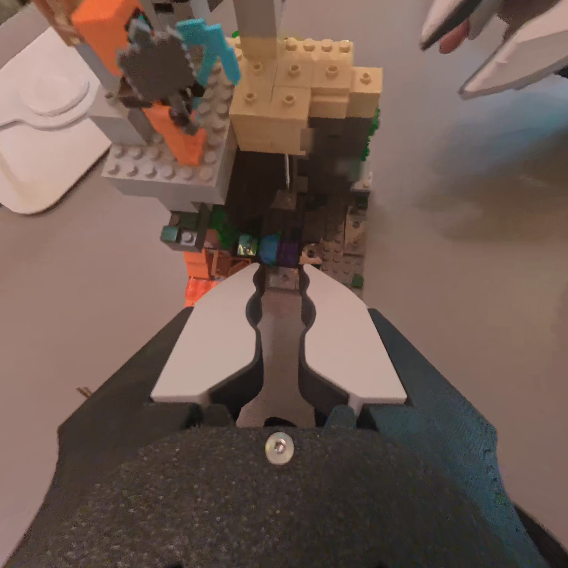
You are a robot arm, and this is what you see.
The distance between the lens and point (x=198, y=80) is 7.8 cm.
The scene depth at point (x=289, y=34) is 24.5 cm.
Of point (x=564, y=4) and point (x=448, y=103), the one farther from the camera is point (x=448, y=103).
The camera is separated from point (x=26, y=138) by 22.2 cm.
Weighing point (x=206, y=10) against point (x=103, y=240) for camera distance, the nearer is point (x=206, y=10).
The distance separating point (x=26, y=138) and point (x=103, y=240) is roughly 13.7 cm.
